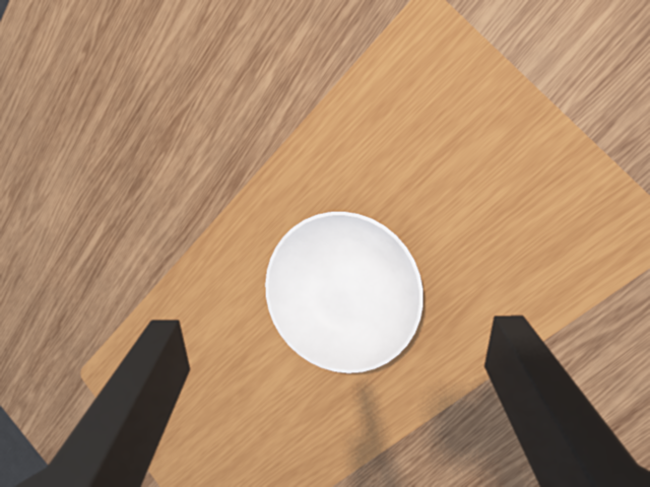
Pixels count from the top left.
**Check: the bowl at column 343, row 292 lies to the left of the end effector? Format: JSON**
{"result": false}

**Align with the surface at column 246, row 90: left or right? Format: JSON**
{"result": "left"}

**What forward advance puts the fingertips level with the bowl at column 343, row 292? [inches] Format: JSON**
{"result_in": 11.3}

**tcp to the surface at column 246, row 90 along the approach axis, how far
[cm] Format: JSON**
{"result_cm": 40.1}

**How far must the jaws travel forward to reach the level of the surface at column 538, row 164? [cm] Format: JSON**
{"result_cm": 28.2}

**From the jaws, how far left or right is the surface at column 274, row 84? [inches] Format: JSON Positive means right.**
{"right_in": -2.5}

